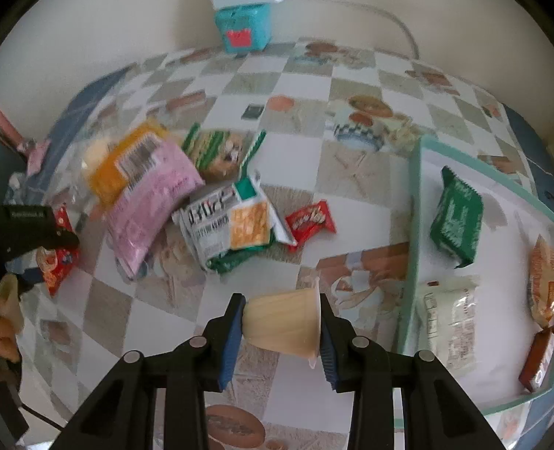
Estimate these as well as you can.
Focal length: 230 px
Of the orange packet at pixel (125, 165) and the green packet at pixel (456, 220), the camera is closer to the green packet.
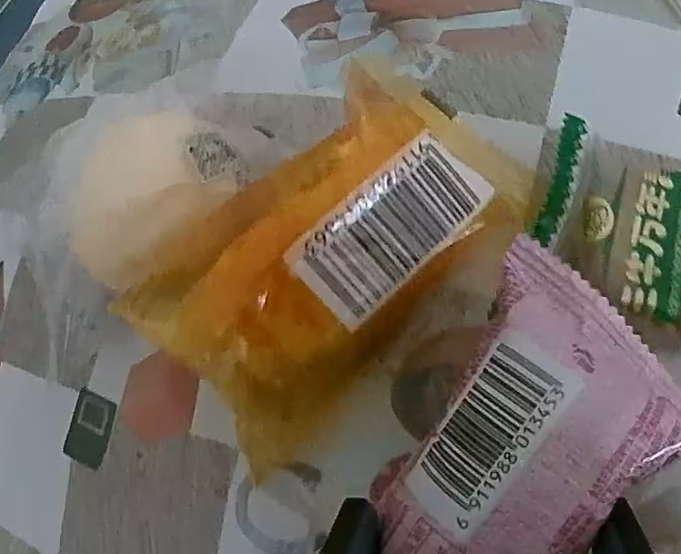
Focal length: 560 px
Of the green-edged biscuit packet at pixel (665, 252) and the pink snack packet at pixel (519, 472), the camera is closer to the pink snack packet.
